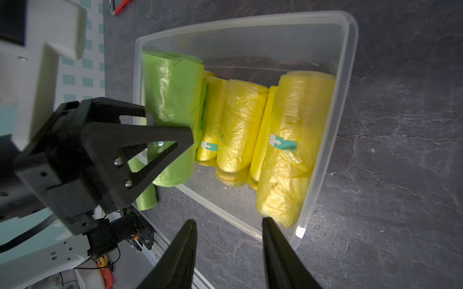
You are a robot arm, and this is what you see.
Quick one: is the yellow roll located at (264,130) leftward of the tool tip? (Y/N)
N.

Quick one: is the green roll located at (172,71) leftward of the tool tip? (Y/N)
Y.

Work out whether, in its camera frame, the gripper shifts up or down to point straight at the green roll located at (172,71).
Up.

how far till the fingertips are even with the green roll located at (172,71)
~3.2 inches.

if the hand moves 8 inches straight ahead, does it still fall short of the yellow roll located at (264,130)
(Y/N)
N.

